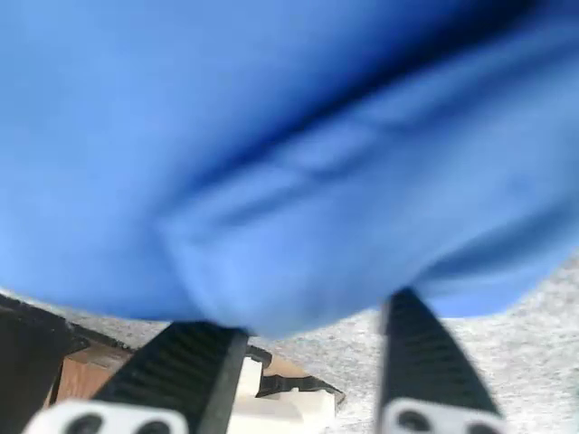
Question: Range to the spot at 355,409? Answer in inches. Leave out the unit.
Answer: 9.9

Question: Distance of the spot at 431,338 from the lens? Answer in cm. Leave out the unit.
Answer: 9.9

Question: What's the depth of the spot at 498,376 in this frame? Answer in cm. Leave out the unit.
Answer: 20.1

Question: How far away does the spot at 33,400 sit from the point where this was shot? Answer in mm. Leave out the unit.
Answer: 177

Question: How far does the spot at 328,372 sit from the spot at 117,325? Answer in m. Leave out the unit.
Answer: 0.105

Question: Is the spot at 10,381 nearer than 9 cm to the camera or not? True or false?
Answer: false

